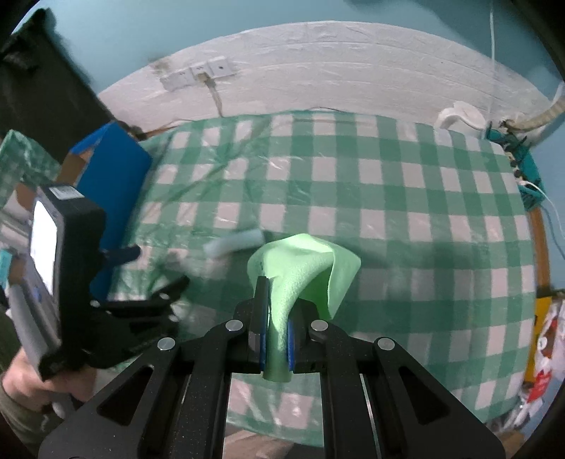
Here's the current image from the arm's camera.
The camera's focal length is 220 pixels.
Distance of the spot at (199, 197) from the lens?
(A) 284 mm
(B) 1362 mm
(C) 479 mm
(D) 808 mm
A

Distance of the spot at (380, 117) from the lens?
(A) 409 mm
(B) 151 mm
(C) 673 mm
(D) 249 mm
D

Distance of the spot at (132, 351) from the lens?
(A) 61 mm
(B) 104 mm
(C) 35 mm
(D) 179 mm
B

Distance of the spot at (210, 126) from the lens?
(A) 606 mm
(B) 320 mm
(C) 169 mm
B

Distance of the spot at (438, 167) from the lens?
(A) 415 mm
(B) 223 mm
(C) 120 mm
B

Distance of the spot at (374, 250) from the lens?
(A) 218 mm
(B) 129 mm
A

